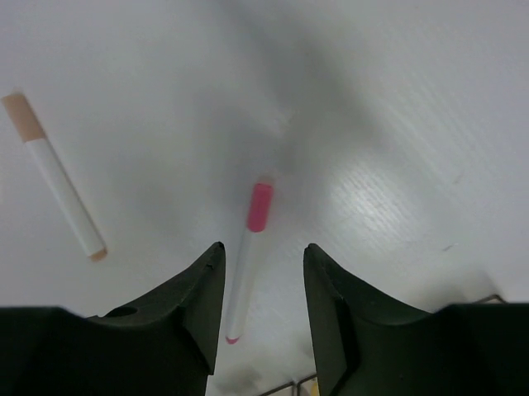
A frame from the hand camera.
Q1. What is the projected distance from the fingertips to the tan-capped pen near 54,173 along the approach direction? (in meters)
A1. 0.081

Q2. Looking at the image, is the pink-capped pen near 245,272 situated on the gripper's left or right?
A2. left

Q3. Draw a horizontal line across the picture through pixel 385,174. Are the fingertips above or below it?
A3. below

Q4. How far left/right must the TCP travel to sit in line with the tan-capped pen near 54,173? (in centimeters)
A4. 14.6 to the left

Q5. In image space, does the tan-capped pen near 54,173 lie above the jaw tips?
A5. yes

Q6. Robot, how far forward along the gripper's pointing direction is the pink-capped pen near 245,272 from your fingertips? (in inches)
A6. 1.3

